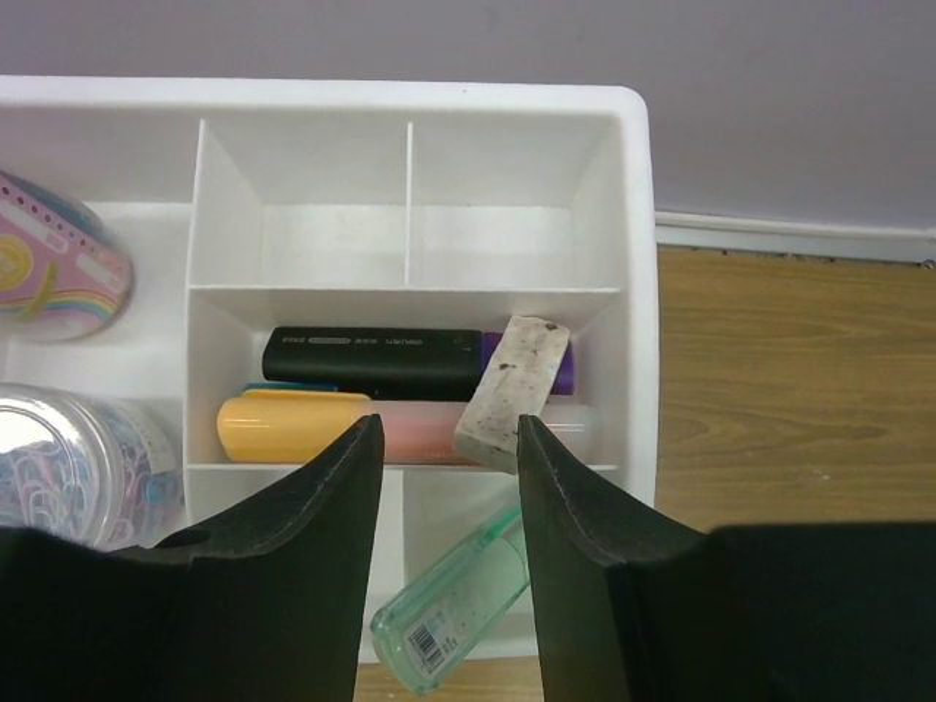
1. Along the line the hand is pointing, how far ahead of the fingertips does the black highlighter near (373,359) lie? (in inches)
Estimated 1.6 in.
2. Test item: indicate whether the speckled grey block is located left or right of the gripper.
Easy: right.
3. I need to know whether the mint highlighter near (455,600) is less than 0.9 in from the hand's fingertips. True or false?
False
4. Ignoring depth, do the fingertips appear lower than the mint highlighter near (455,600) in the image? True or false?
False.
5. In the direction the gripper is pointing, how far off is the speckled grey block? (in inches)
Around 0.7 in to go.
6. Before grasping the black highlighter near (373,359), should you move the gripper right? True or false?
False
